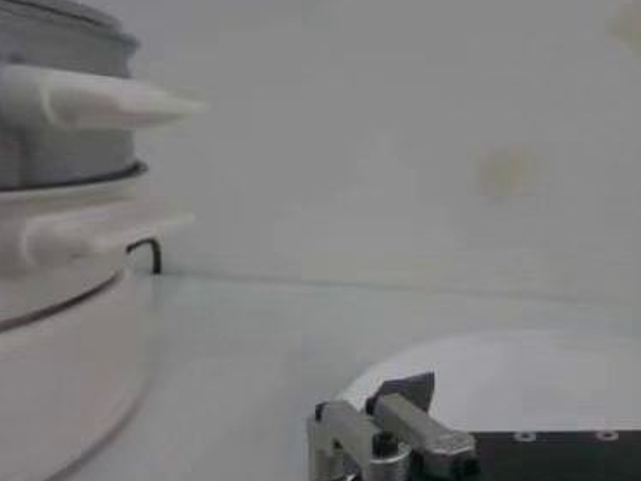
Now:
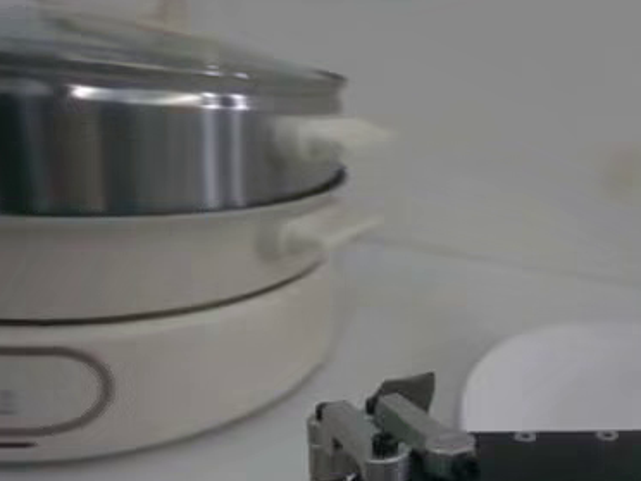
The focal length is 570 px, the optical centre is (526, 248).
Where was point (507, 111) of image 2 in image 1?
[362, 111]
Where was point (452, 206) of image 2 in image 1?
[304, 223]
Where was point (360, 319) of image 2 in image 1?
[185, 361]
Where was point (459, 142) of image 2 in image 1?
[307, 148]
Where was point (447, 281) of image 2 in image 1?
[301, 309]
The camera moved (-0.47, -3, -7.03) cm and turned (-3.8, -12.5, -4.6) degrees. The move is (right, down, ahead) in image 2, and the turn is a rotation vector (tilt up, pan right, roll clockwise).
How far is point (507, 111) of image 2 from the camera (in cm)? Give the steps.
Match in image 1: (362, 111)
Lens distortion: small
Without the rotation = (362, 111) rotated by (3.8, 12.5, 4.6) degrees = (501, 68)
Disparity in y = 68 - 111 = -43 px
Pixels from centre = 68 - 248 = -180 px
Depth = (focal length * move down - pixels from centre * move ahead) / disparity = (570 * (-3) - (-180) * (-7.03)) / (-43) = (-1710 - 1265.4) / (-43) = -2975.4 / (-43) = 69.2 cm
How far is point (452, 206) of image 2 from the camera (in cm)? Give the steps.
Match in image 1: (304, 223)
Lens distortion: small
Without the rotation = (304, 223) rotated by (3.8, 12.5, 4.6) degrees = (441, 175)
Disparity in y = 175 - 206 = -31 px
Pixels from centre = 175 - 248 = -73 px
Depth = (focal length * move down - pixels from centre * move ahead) / disparity = (570 * (-3) - (-73) * (-7.03)) / (-31) = (-1710 - 513.19) / (-31) = -2223.19 / (-31) = 71.7 cm
